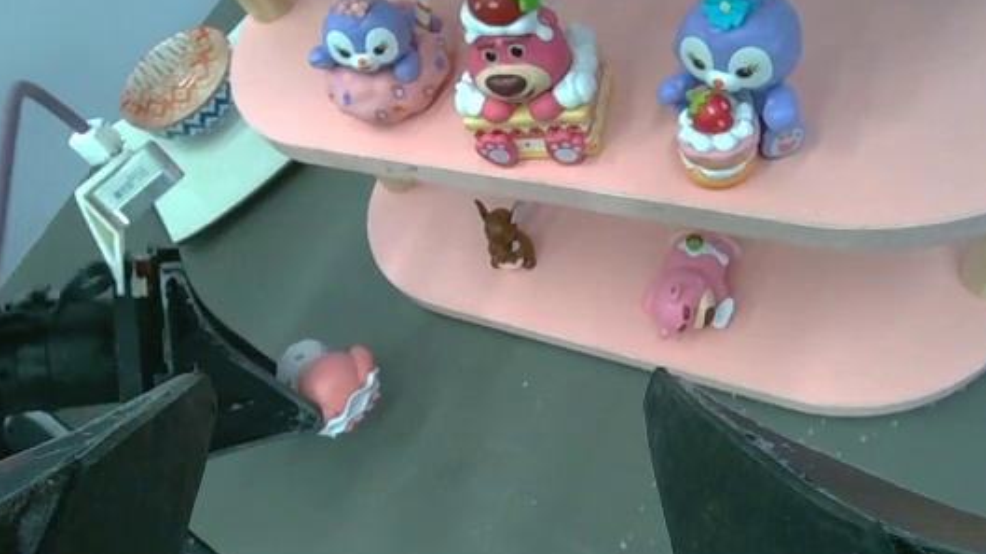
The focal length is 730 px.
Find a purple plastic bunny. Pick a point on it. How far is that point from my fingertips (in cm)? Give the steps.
Where the fingertips would meet: pixel (428, 389), depth ≈ 14.9 cm
Purple plastic bunny: pixel (739, 41), depth ≈ 21.2 cm
Forward = object depth - fingertip depth = 21.2 - 14.9 = 6.3 cm
Right of the fingertips ≈ 8.9 cm
Down from the fingertips ≈ -9.2 cm
Distance = sqrt(forward^2 + right^2 + down^2) = sqrt(6.3^2 + 8.9^2 + (-9.2)^2) = 14.3 cm
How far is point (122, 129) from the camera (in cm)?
71.0
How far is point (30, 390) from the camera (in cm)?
34.7
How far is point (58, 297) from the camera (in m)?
0.36
